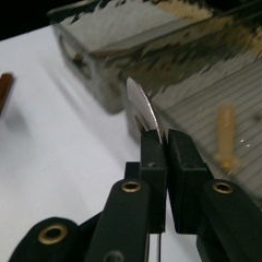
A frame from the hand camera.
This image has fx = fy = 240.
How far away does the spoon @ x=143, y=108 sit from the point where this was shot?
0.12 m
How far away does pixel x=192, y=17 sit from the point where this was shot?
0.44 m
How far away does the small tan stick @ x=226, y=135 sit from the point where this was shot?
0.23 m
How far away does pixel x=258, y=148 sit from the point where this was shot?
0.23 m
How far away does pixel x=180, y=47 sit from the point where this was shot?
0.25 m
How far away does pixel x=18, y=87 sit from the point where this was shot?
0.34 m
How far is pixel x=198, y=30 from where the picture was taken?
0.27 m
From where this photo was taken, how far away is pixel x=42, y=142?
0.27 m
